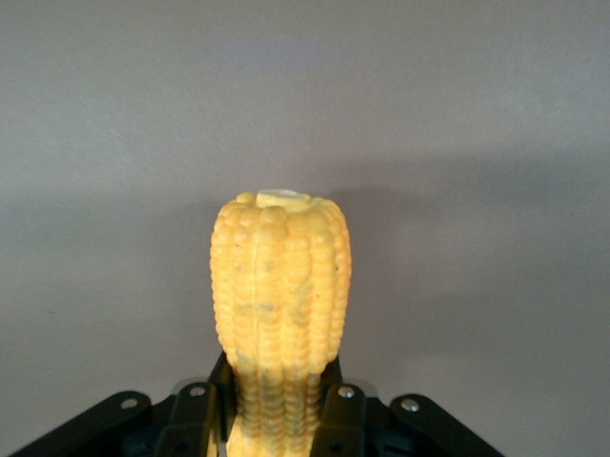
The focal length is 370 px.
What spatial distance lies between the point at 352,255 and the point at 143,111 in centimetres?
13.2

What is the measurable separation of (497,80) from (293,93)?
0.10 metres

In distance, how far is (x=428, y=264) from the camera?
0.646ft

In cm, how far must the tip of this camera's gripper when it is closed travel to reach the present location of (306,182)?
8.9

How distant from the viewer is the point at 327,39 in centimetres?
17.7

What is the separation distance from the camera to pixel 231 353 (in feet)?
0.43

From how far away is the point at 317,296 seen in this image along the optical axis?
4.73 inches

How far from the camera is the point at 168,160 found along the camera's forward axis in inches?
7.60

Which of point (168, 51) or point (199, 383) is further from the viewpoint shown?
point (168, 51)

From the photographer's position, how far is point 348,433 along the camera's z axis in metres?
0.09

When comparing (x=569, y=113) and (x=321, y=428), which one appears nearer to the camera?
(x=321, y=428)

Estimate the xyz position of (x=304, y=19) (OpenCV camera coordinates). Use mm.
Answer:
(-1, -101, 176)

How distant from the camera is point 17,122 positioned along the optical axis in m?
0.19

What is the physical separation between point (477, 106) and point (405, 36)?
49mm

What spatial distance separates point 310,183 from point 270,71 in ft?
0.19

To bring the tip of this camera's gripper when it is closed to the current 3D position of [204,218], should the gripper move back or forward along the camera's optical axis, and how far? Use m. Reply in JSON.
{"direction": "forward", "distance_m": 0.035}

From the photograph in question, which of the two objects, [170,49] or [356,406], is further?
[170,49]

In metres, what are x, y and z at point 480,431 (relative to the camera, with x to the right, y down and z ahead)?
(0.103, 0.120, 0.217)

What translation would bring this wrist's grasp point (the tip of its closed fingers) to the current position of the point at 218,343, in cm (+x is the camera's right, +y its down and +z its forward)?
(-4.1, 0.6, 5.0)

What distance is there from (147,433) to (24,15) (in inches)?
8.08

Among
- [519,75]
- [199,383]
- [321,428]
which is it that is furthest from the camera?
[519,75]

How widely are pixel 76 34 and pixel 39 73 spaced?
1.12 inches

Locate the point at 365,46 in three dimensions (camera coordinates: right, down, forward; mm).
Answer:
(28, -89, 177)

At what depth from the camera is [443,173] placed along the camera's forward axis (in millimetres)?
187

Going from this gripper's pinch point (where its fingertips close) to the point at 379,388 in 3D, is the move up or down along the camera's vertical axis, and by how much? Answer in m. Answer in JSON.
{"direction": "down", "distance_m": 0.033}

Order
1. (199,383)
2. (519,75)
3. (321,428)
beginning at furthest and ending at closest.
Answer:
(519,75)
(199,383)
(321,428)

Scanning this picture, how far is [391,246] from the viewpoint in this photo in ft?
0.64
